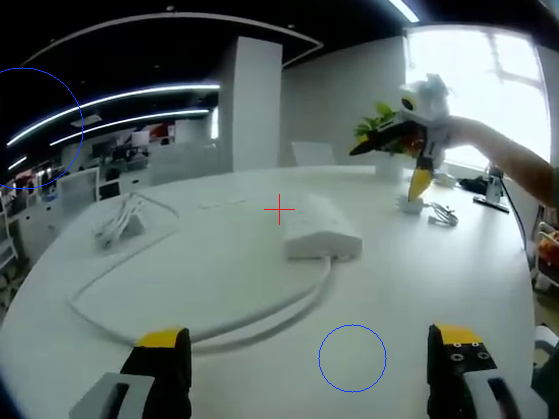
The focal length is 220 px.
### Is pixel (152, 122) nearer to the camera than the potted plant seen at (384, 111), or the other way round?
potted plant seen at (384, 111)

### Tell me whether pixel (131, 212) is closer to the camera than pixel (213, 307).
no

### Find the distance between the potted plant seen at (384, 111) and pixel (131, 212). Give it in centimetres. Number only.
101.4

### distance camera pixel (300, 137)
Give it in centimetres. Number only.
276.0

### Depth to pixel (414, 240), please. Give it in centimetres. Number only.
25.8

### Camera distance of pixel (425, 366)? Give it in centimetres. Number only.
8.3

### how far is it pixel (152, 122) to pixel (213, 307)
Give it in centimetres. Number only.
450.5

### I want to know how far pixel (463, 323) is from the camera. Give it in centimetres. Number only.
10.7

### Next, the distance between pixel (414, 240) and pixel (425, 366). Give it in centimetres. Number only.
21.0

